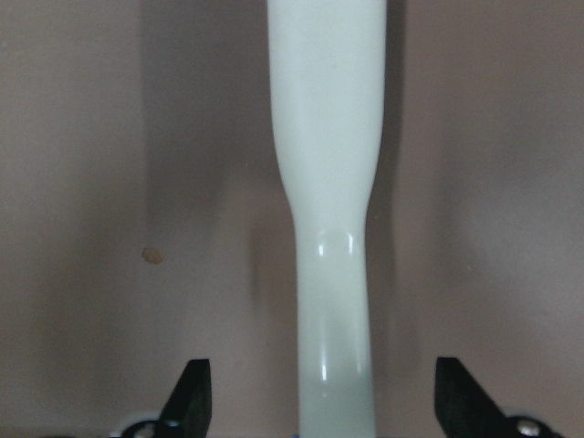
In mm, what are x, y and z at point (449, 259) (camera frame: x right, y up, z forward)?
(75, -19, 205)

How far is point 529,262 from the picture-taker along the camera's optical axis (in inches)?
8.13

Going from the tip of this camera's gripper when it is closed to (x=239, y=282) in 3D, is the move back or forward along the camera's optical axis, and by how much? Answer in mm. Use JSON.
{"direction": "forward", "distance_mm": 44}

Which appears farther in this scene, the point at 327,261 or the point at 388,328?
the point at 388,328

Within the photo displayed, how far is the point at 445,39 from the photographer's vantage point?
7.51 inches

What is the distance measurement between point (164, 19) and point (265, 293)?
133mm

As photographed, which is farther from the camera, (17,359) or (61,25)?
(17,359)

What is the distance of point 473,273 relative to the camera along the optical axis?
0.207 m

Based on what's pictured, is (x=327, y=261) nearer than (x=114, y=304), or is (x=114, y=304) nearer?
(x=327, y=261)

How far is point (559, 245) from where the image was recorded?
20.6 centimetres

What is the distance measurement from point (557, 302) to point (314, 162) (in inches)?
5.96

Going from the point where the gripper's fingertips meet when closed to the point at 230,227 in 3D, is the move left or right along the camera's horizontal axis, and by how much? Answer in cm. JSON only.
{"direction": "left", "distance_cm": 4.3}

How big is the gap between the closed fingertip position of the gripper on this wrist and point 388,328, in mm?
60

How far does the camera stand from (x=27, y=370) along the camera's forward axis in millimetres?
208

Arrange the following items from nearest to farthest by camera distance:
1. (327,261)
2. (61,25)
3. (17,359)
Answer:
(327,261) < (61,25) < (17,359)

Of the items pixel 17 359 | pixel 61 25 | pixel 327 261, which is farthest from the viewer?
pixel 17 359

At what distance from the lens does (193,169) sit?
0.645 feet

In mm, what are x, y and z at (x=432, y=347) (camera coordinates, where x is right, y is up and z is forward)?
(69, -63, 211)

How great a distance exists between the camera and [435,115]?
0.641 feet

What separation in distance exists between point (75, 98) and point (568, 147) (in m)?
0.230

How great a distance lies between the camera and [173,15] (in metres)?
0.187

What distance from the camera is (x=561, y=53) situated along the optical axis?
193mm

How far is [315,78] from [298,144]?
2.3 cm

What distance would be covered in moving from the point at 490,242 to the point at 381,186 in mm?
60

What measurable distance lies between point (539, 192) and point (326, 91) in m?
0.125

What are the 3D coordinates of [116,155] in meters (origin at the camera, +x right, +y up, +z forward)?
(-0.082, 0.030, 0.195)

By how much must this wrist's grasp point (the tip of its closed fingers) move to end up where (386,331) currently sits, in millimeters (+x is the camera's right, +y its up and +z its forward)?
(33, 3, 49)
